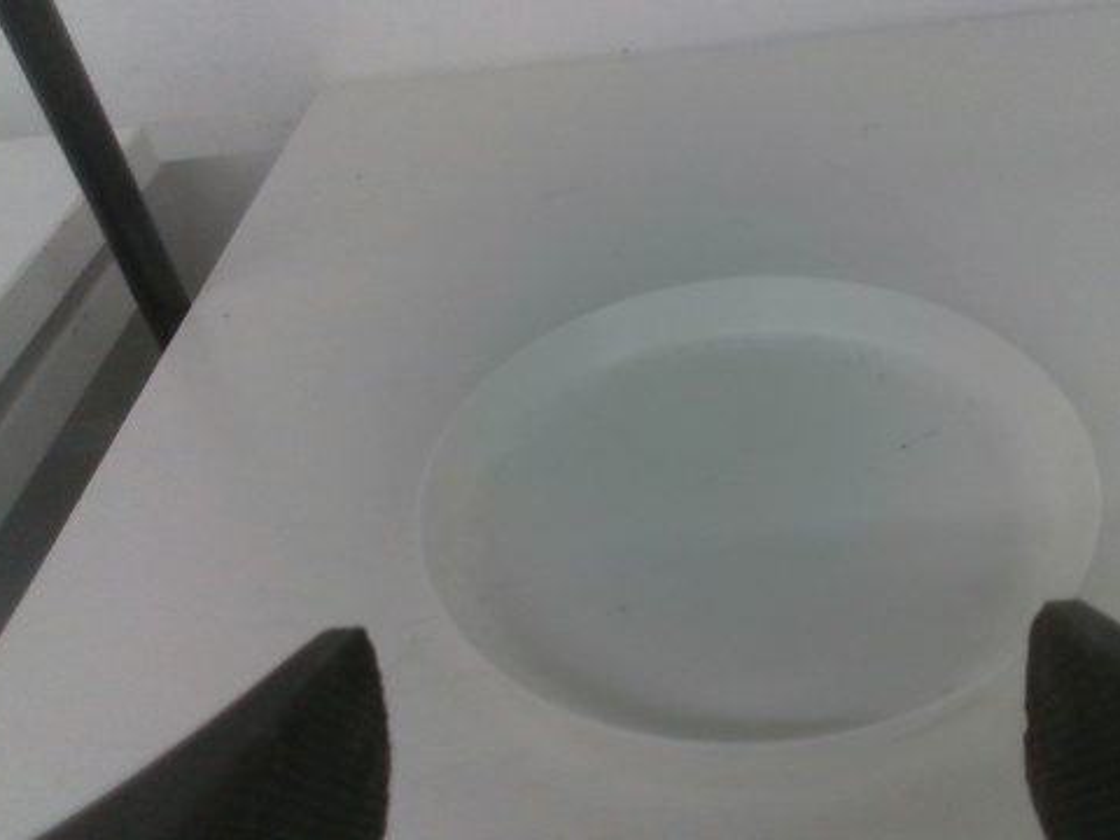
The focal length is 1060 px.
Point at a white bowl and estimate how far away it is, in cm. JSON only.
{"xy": [764, 505], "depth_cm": 30.6}
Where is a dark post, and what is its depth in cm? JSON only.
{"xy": [92, 162], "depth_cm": 38.7}
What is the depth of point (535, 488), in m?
0.32
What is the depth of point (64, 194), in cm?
51.9
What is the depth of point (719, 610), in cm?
27.7
